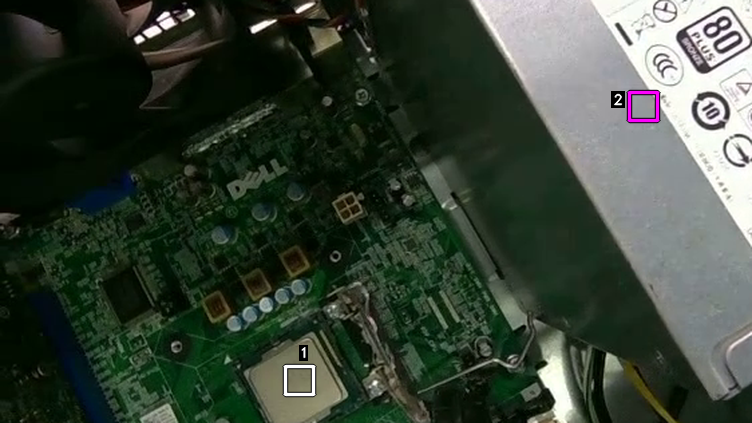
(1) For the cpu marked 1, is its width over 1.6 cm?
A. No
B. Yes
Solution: B.
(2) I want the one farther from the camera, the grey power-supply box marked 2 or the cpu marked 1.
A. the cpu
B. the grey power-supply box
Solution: A.
